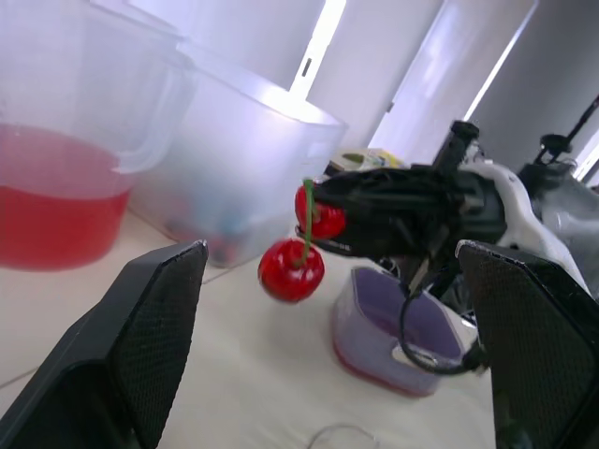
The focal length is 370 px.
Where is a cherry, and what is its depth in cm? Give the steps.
Location: (290, 276)
Opposite edges: (265, 254), (316, 288)
Size in pixels = √((316 - 265)² + (288 - 254)²) = 61 px
Physical size ≈ 2.5 cm
Distance from the camera = focal length · physical size / size in pixels = 370 · 2.5 / 61 = 15.2 cm
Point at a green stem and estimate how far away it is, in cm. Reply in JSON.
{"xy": [309, 184], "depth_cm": 17.1}
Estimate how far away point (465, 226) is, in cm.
18.5
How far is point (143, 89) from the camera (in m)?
0.333
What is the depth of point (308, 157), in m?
0.505
